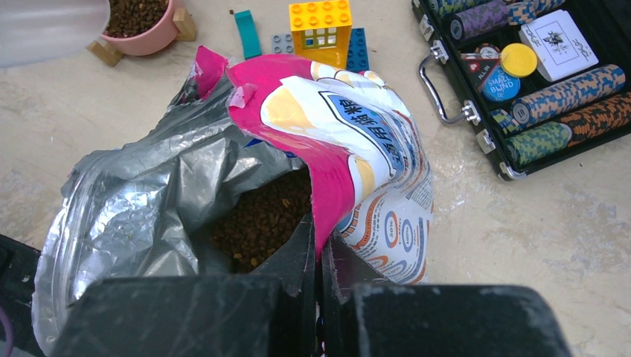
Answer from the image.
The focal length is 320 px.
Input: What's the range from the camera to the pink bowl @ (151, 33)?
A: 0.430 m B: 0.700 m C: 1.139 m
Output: A
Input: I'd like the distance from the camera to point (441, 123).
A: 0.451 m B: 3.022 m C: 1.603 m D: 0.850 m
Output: A
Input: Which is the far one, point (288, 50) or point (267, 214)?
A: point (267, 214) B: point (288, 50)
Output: B
